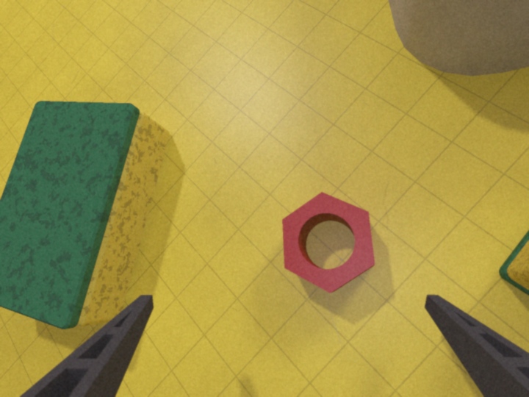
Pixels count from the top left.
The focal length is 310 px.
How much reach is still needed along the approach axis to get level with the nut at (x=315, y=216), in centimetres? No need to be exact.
3 cm in the pointing direction.

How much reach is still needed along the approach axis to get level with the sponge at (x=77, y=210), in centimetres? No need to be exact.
4 cm in the pointing direction.

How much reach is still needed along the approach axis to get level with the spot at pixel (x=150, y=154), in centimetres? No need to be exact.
7 cm in the pointing direction.

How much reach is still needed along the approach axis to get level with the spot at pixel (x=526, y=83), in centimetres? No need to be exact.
4 cm in the pointing direction.

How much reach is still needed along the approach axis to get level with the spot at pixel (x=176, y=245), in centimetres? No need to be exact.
5 cm in the pointing direction.

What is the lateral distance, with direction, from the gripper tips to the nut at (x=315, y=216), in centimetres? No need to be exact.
1 cm right or so.

